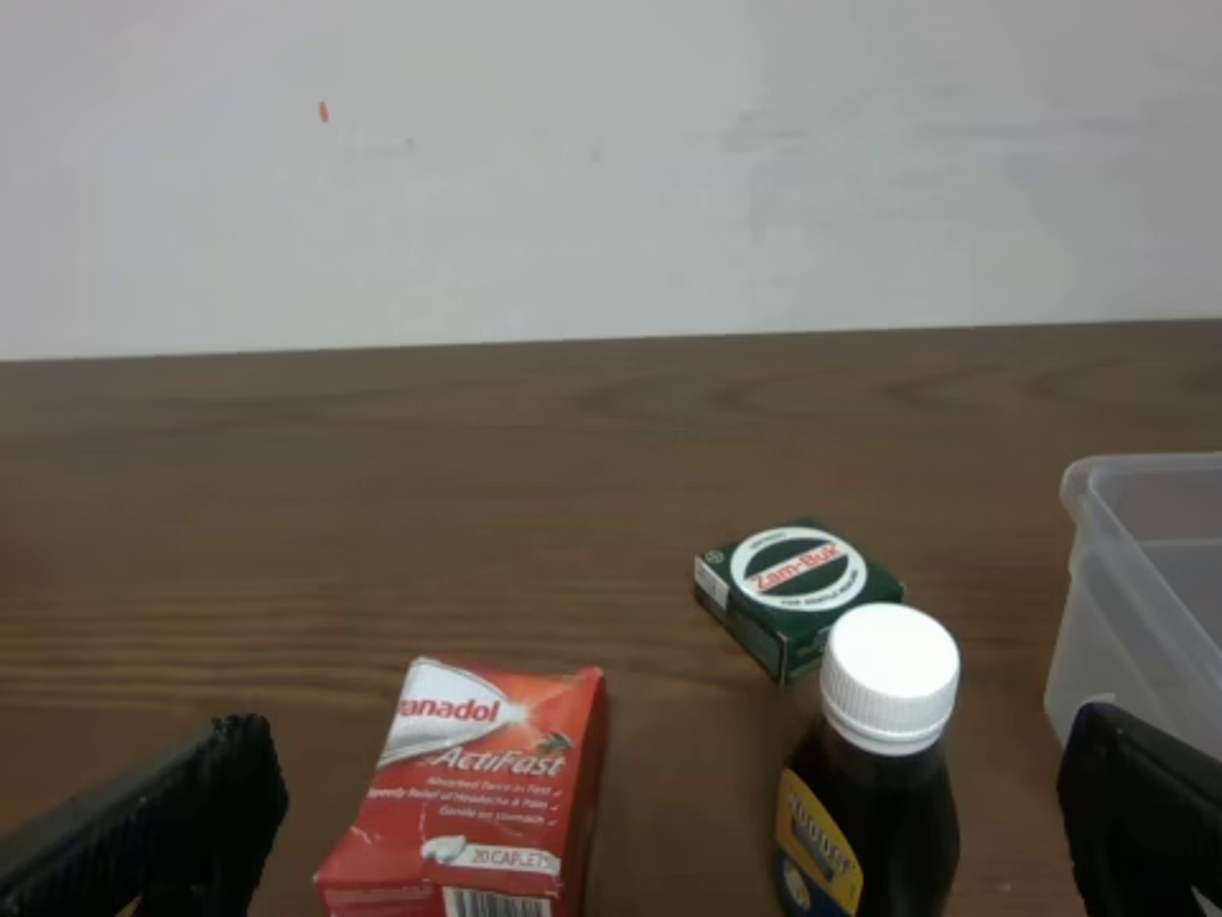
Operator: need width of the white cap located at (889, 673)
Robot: 2.9cm wide.
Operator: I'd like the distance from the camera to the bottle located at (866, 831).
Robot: Maybe 19.8cm.
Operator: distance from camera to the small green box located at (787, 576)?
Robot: It's about 34.3cm away.
